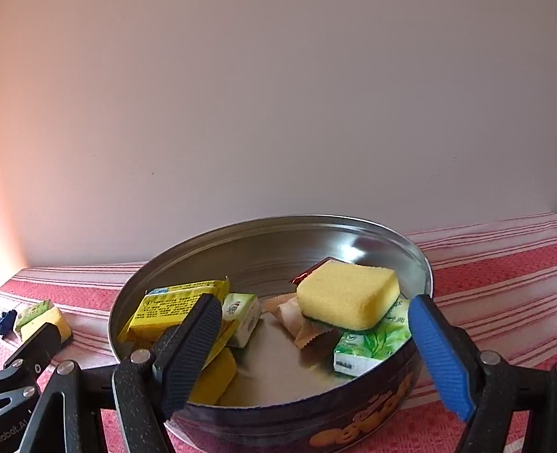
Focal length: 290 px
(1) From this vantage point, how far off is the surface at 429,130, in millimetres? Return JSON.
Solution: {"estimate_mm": 337}
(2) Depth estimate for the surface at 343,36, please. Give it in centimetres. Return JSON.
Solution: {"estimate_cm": 30.2}
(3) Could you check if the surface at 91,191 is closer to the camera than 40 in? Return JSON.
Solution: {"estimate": true}
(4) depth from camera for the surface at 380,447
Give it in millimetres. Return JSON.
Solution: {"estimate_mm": 129}
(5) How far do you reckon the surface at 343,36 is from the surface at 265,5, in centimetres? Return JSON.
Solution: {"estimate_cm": 11.1}
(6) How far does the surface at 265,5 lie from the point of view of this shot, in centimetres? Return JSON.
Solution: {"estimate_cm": 29.4}
